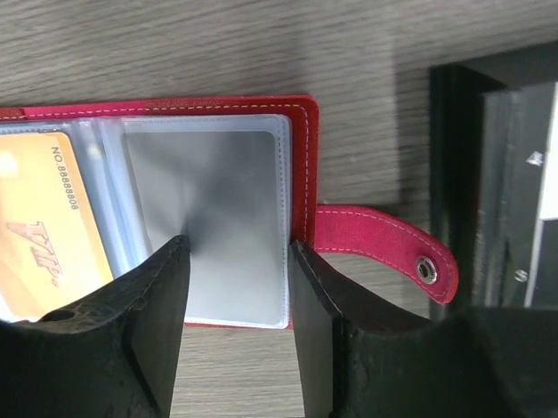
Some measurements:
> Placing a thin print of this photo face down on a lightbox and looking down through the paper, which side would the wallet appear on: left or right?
Right
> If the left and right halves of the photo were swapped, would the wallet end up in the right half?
Yes
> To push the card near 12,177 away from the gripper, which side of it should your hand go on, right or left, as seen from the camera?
Right
